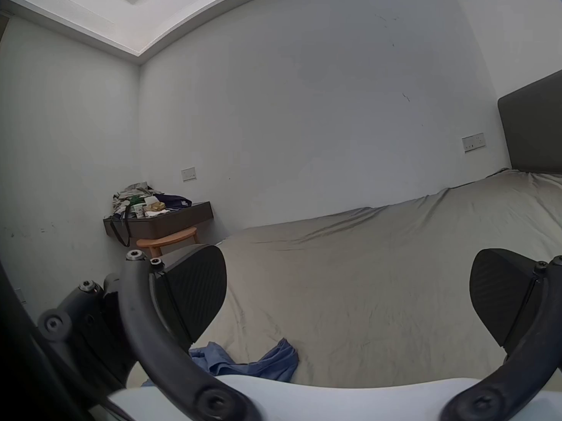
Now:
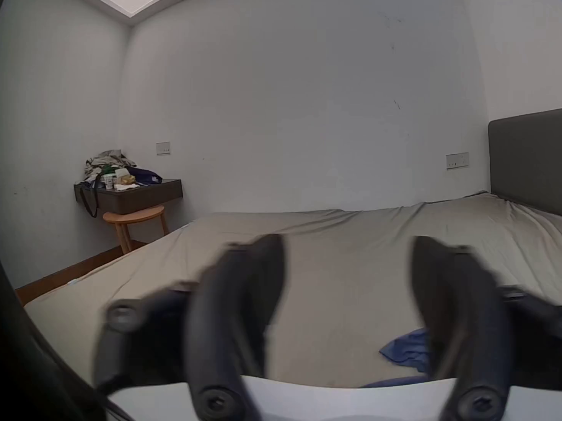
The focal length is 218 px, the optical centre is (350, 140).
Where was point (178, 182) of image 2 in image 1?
[207, 204]
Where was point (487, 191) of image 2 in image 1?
[508, 167]
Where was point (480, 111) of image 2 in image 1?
[487, 91]
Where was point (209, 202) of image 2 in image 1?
[240, 219]
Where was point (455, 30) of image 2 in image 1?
[448, 18]
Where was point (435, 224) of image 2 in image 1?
[461, 204]
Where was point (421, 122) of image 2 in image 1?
[432, 111]
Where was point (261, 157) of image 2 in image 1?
[284, 168]
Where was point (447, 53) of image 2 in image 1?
[445, 41]
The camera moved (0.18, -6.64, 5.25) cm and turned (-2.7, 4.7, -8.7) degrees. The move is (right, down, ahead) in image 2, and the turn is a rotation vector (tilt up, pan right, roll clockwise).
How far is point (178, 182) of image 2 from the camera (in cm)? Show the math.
Match in image 1: (207, 204)
Lens distortion: too large to triangulate
Depth ≈ 128.9 cm
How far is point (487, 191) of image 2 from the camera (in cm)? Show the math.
Match in image 1: (508, 167)
Lens distortion: too large to triangulate
Depth ≈ 134.0 cm
